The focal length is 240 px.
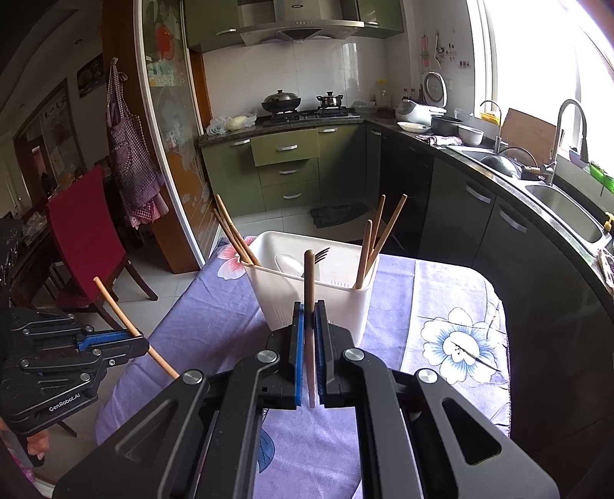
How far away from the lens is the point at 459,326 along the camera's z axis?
313 millimetres

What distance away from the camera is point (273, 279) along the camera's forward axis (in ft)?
0.80

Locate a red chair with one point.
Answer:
(84, 230)

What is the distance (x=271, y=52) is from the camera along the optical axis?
152.6 centimetres

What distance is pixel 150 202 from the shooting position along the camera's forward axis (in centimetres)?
117.8

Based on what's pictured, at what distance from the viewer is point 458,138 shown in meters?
0.92

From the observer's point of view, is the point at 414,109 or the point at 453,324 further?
the point at 414,109

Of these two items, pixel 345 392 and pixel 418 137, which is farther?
pixel 418 137

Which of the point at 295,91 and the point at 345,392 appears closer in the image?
the point at 345,392

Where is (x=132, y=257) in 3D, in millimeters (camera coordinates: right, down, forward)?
(-1672, 38, 1852)

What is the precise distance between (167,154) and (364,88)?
73.25 inches

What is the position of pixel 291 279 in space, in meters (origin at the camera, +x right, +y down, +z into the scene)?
(-0.013, 0.025, 0.230)

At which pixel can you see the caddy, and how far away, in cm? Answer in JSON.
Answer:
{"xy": [345, 307], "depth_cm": 22.5}

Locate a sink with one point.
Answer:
(556, 207)

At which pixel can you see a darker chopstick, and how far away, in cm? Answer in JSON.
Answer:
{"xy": [309, 276], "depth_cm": 12.3}

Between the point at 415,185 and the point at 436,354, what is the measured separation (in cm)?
106.1

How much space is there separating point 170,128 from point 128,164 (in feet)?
1.23

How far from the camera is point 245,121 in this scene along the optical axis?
65.94 inches

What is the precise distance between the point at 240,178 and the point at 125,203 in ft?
3.00

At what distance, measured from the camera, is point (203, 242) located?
5.107 feet

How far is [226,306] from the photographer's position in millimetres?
405
